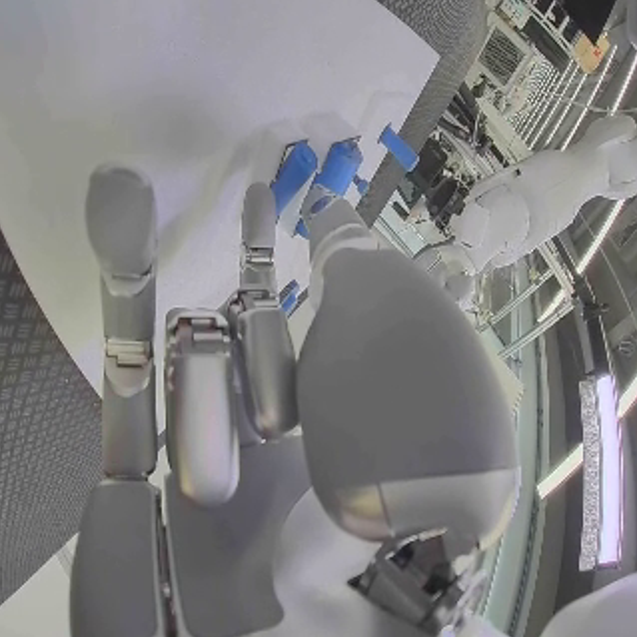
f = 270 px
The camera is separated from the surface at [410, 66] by 21.2 centimeters.
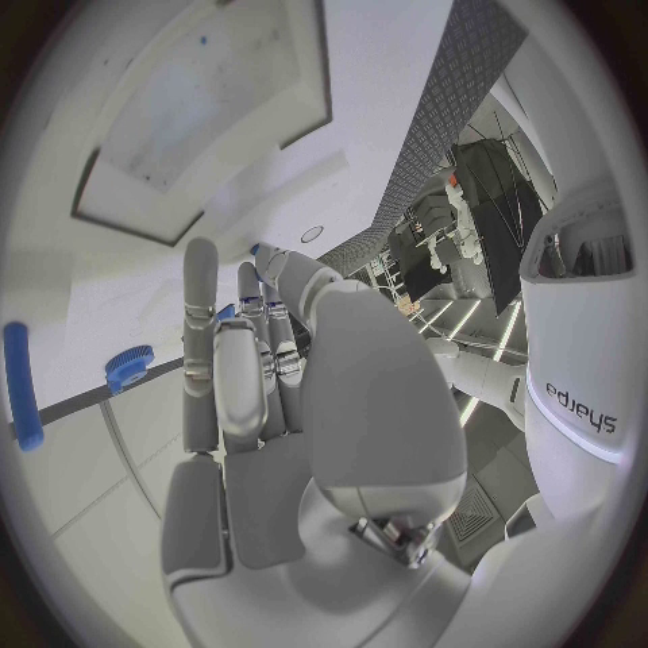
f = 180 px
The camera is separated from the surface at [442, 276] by 233.8 centimeters.
